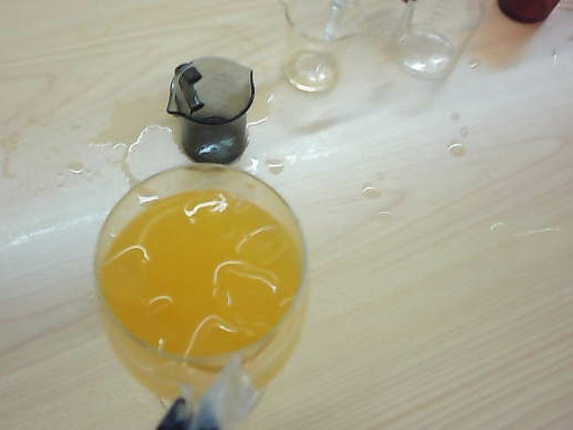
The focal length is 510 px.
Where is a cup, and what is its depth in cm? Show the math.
Position in the image: (323, 13)
Endpoints: (288, 38), (352, 36)
Size in the image = √((352 − 288)² + (38 − 36)²) = 64 px
True size ≈ 5.8 cm
Distance = focal length × true size ÷ size in the image = 510 × 5.8 ÷ 64 = 46.2 cm
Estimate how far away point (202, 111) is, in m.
0.41
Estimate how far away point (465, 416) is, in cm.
32.4
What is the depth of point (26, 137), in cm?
40.3
